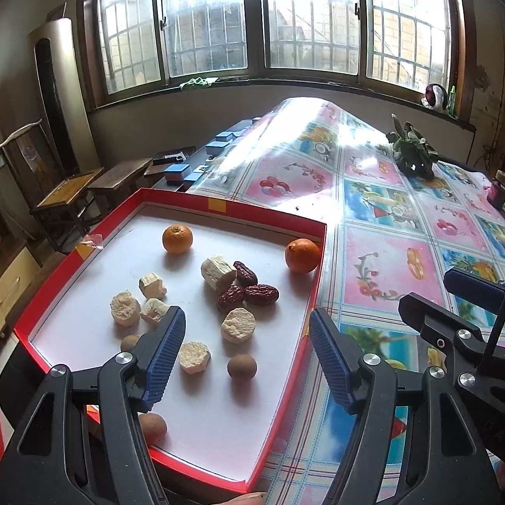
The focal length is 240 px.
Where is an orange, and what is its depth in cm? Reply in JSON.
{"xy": [302, 255], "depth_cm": 22.1}
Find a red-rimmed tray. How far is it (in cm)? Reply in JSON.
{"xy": [222, 424], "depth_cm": 14.1}
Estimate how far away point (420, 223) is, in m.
0.298
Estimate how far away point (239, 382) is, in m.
0.165
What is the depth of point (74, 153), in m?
1.262
